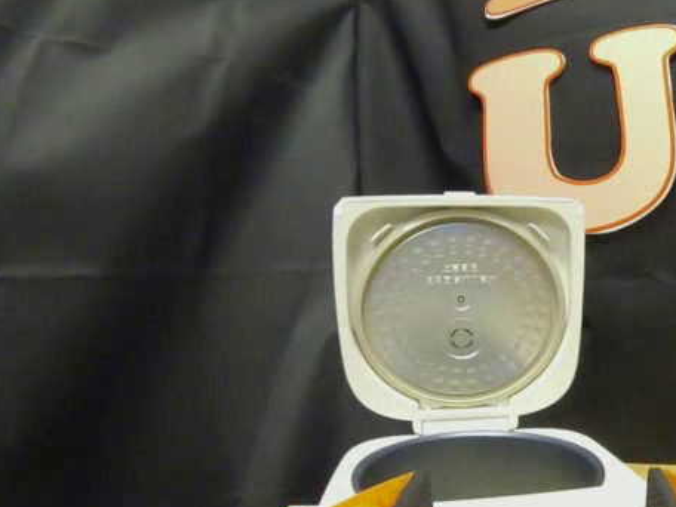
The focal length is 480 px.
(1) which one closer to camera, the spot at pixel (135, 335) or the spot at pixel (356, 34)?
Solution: Looks like the spot at pixel (135, 335).
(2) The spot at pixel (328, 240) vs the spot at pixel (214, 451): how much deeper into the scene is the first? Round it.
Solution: Just about 20 centimeters.
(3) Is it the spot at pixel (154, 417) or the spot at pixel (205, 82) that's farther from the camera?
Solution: The spot at pixel (205, 82) is farther.
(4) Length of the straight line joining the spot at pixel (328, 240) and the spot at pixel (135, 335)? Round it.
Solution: Approximately 41 centimeters.
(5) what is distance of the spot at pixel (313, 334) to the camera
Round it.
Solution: The depth is 83 centimeters.
